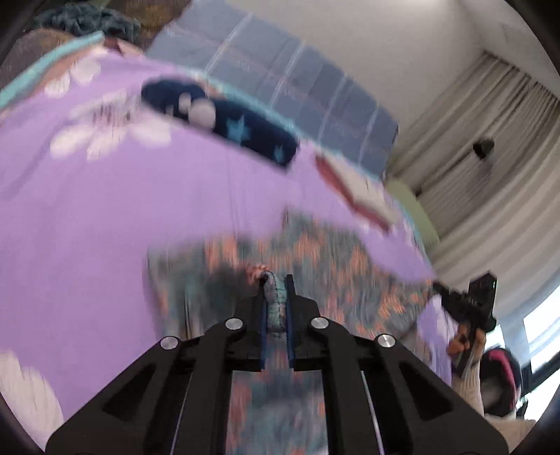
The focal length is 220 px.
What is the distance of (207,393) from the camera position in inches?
1.67

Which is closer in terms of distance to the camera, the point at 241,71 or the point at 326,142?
the point at 241,71

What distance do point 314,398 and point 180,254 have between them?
7.27 inches

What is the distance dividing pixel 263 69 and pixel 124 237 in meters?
0.914

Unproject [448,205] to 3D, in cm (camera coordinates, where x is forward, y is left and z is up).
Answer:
(109.0, -113.1, 14.9)

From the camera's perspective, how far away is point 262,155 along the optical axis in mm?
396

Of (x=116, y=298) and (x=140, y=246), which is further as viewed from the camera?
(x=140, y=246)

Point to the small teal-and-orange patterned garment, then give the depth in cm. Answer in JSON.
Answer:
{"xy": [315, 273], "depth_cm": 26.5}

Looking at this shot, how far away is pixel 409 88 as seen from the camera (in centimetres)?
109.2

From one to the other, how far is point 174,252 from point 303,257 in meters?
0.162

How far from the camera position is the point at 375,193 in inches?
24.35

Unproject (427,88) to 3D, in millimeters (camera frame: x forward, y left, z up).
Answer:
(1083, -1148, 1068)

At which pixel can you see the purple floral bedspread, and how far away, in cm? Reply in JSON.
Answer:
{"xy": [105, 210], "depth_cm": 15.9}

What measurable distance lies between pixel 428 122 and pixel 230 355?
6.303 ft

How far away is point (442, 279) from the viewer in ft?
3.451

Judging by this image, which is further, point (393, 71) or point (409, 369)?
point (393, 71)

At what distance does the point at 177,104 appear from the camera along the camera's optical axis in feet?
1.094

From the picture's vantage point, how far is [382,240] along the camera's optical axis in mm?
500

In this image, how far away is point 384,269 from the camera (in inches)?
15.74
